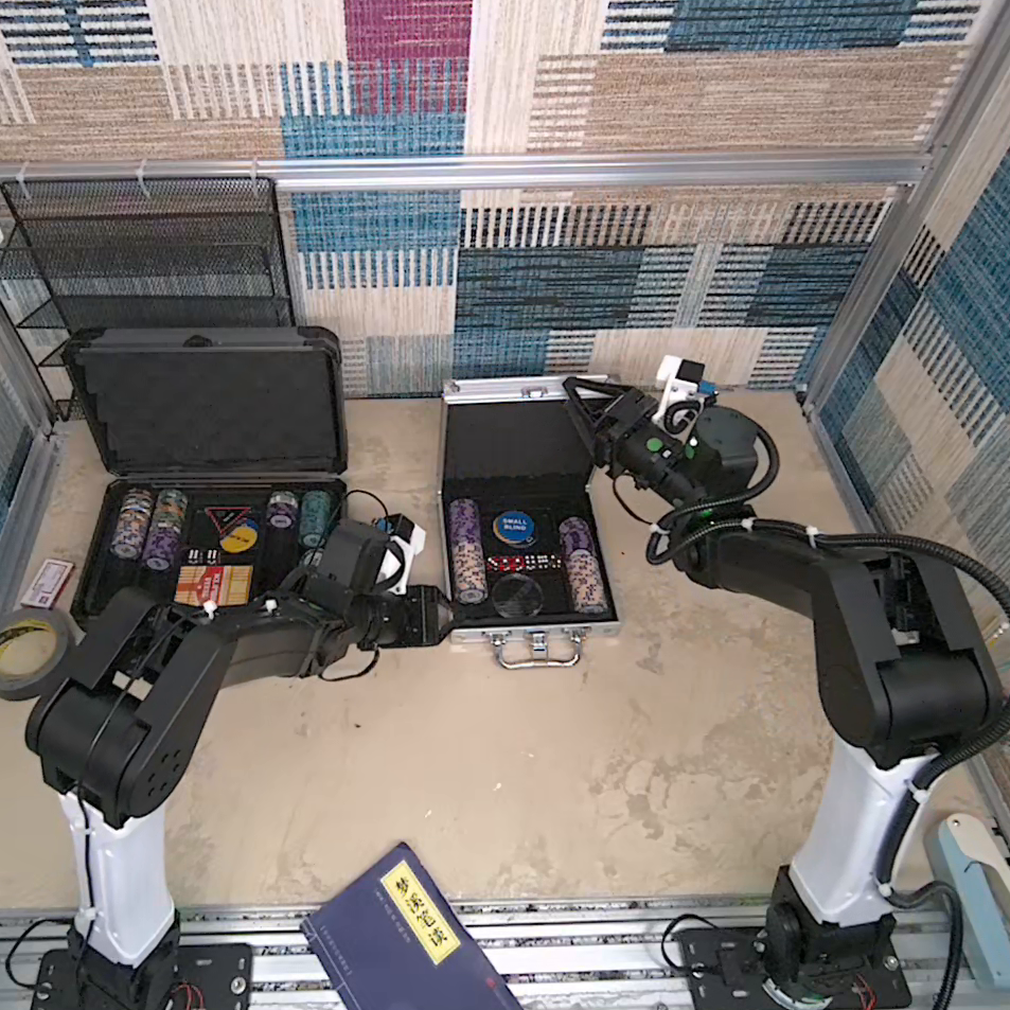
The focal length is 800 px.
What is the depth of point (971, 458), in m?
0.933
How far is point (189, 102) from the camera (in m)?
0.900
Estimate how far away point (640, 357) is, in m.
1.228
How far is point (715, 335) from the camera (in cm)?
119.5
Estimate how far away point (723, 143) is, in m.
0.957
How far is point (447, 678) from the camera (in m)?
0.960
